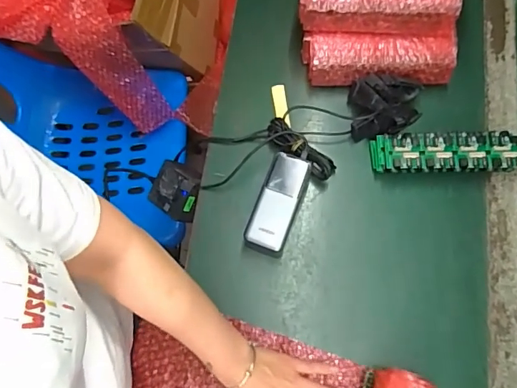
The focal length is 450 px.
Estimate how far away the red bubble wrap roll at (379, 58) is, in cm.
65.9
